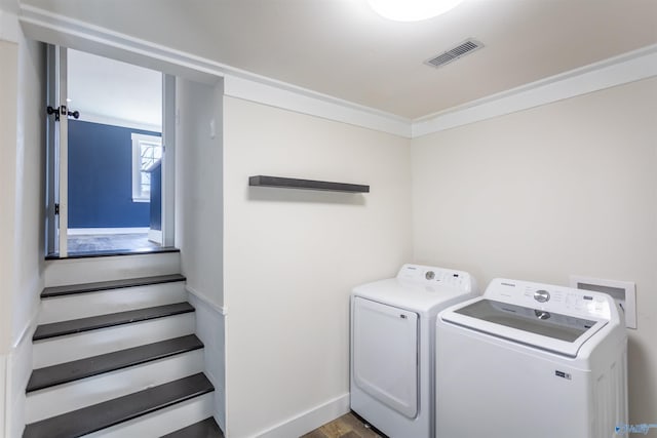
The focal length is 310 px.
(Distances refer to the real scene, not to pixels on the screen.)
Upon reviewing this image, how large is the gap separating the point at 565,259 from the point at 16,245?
283 cm

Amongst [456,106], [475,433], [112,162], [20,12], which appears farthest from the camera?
[112,162]

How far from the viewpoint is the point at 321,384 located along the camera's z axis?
7.09 feet

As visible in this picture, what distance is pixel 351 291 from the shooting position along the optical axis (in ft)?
7.59

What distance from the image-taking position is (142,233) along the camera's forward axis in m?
5.86

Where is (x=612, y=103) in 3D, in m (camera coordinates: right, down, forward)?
(1.58, -0.65, 1.72)

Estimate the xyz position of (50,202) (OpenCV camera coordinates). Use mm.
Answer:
(-2043, -121, 2279)

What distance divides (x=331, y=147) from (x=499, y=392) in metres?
1.73

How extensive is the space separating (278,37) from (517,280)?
196cm

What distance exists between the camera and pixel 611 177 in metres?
1.73

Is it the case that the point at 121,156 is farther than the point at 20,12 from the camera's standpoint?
Yes

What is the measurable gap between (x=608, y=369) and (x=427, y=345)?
775 mm

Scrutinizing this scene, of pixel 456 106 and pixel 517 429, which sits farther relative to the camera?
pixel 456 106

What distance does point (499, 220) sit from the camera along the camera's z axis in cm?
221

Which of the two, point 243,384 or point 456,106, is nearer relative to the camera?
point 243,384

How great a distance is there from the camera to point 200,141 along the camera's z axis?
219 centimetres

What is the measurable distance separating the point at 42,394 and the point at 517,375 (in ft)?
7.75

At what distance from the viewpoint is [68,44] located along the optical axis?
145 cm

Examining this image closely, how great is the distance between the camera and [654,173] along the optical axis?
1.59 m

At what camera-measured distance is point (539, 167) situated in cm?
200

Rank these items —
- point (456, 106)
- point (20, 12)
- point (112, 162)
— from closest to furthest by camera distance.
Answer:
point (20, 12) → point (456, 106) → point (112, 162)

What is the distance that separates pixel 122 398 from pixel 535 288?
250cm

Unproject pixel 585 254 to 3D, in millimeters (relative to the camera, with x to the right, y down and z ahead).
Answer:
(1506, 210, 1814)
